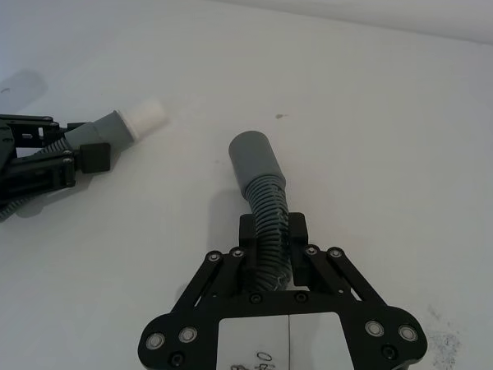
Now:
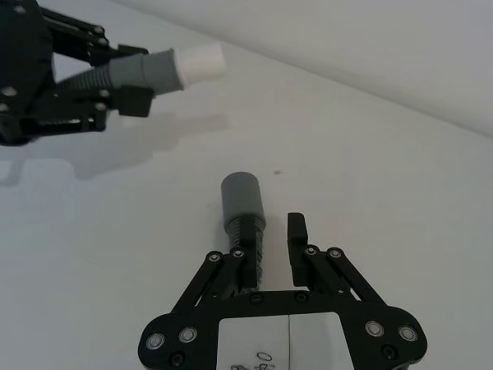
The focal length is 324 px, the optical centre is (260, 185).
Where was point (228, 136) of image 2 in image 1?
[219, 88]
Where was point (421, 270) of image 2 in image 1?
[447, 182]
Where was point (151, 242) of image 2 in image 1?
[166, 208]
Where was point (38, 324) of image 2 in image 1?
[71, 312]
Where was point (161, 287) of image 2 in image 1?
[189, 250]
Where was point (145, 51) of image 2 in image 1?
moved
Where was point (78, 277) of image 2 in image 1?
[99, 258]
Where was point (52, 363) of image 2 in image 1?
[97, 345]
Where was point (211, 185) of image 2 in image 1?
[214, 140]
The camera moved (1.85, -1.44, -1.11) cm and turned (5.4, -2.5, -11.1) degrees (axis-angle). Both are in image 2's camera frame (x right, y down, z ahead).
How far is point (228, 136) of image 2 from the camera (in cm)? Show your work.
Match in image 1: (219, 88)
Lens distortion: small
Corrected for the turn = (219, 88) rotated by (-5.4, 2.5, 11.1) degrees = (250, 116)
Shift in x = 250 - 228 = 22 px
Pixels from centre = 250 - 260 = -10 px
Depth = (focal length * move right - pixels from centre * move ahead) / shift = (324 * 1.85 - (-10) * (-1.11)) / 22 = (599.4 - 11.1) / 22 = 588.3 / 22 = 26.7 cm
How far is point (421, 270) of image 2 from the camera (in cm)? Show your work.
Match in image 1: (447, 182)
Lens distortion: small
Corrected for the turn = (447, 182) rotated by (-5.4, 2.5, 11.1) degrees = (462, 252)
Shift in x = 462 - 421 = 41 px
Pixels from centre = 462 - 260 = 202 px
Depth = (focal length * move right - pixels from centre * move ahead) / shift = (324 * 1.85 - 202 * (-1.11)) / 41 = (599.4 - (-224.22)) / 41 = 823.62 / 41 = 20.1 cm
